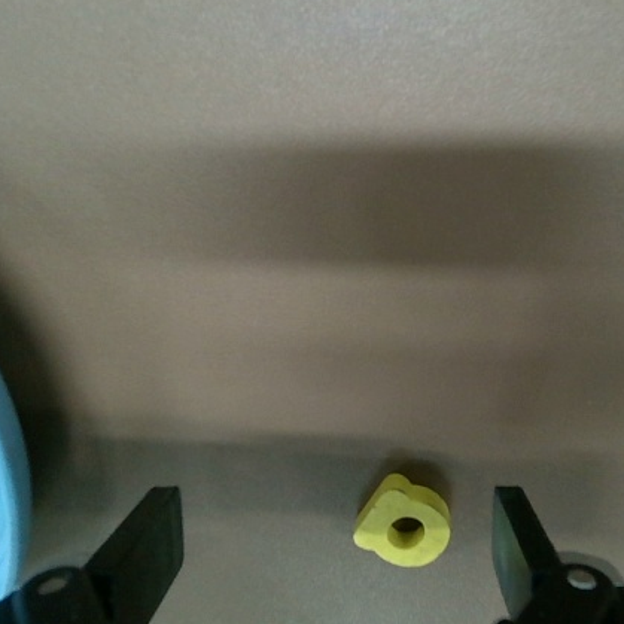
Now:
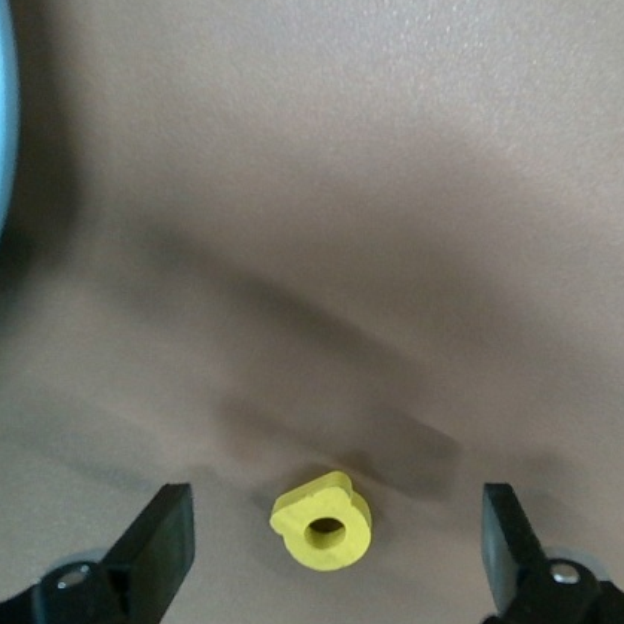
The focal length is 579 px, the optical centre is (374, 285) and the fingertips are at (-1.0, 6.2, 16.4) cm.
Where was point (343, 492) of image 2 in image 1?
[399, 493]
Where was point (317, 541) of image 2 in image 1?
[406, 542]
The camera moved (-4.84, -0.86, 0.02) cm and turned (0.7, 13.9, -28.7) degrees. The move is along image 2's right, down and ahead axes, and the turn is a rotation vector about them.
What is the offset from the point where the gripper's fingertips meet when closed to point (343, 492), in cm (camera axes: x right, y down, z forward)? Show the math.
Match in image 1: (399, 493)
Lens distortion: small
Without the rotation = (399, 493) rotated by (-0.7, -13.9, 28.7) degrees = (152, 460)
Shift in x = 152 - 343 = -191 px
Pixels from centre = 152 - 374 = -222 px
Depth = (focal length * move right - pixels from centre * move ahead) / shift = (579 * (-4.84) - (-222) * 0.02) / (-191) = (-2802.36 - (-4.44)) / (-191) = -2797.92 / (-191) = 14.6 cm
Right of the camera = (x - centre x) * depth / focal length = (343 - 374) * 14.6 / 579 = -0.8 cm
Down from the camera = (y - centre y) * depth / focal length = (492 - 285) * 14.6 / 579 = 5.2 cm
Offset = (right, down, depth) - fingertips = (-0.8, 5.2, 14.6) - (-1.0, 6.2, 16.4) = (0.2, -1.0, -1.8) cm
Between the fingers? maybe
